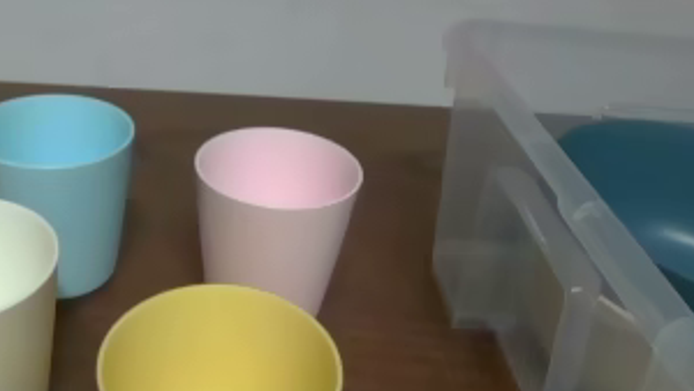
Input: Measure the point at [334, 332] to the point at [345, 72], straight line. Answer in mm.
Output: 281
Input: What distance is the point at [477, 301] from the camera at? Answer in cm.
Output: 39.0
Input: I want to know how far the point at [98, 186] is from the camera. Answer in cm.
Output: 33.6
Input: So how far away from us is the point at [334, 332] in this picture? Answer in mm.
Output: 378
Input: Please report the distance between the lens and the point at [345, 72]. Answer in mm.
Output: 606
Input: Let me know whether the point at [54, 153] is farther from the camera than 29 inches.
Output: no
